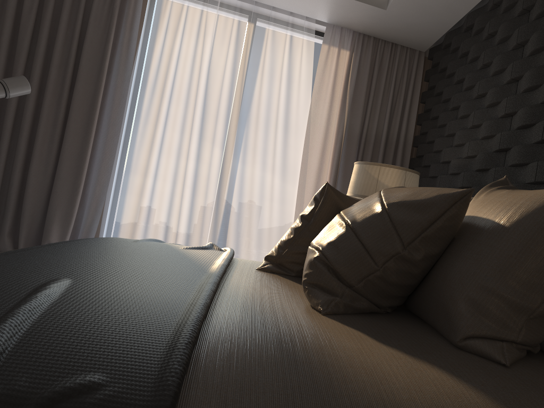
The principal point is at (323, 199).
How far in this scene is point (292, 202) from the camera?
4026 millimetres

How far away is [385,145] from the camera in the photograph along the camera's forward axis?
419 centimetres

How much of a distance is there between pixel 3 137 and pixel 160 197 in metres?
1.12

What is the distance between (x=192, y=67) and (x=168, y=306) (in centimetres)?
315

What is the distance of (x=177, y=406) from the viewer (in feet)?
2.21

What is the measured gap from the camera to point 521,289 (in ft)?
3.61

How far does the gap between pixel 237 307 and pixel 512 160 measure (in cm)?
181

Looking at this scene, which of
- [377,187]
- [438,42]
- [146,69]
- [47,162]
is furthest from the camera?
[438,42]

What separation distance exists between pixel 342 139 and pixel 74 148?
2.08 meters

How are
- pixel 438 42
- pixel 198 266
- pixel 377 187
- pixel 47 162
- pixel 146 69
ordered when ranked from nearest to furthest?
pixel 198 266
pixel 377 187
pixel 47 162
pixel 146 69
pixel 438 42

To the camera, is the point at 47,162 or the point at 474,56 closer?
the point at 474,56

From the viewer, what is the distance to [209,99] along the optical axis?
3767 mm

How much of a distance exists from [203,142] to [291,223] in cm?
101

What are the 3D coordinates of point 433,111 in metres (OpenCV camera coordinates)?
(0.89, -0.71, 3.79)

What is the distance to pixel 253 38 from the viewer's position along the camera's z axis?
3.93 meters

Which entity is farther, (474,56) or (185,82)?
(185,82)

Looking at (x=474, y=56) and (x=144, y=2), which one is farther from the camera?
(x=144, y=2)

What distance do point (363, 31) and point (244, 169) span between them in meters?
1.60

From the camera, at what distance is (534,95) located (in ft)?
7.84

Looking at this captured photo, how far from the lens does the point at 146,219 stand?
12.2 feet

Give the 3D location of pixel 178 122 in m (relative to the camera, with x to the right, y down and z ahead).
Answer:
(-1.16, -0.62, 3.74)

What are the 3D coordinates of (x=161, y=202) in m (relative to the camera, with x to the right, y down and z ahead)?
(-1.29, 0.02, 3.72)

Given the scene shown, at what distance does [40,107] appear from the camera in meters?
3.44
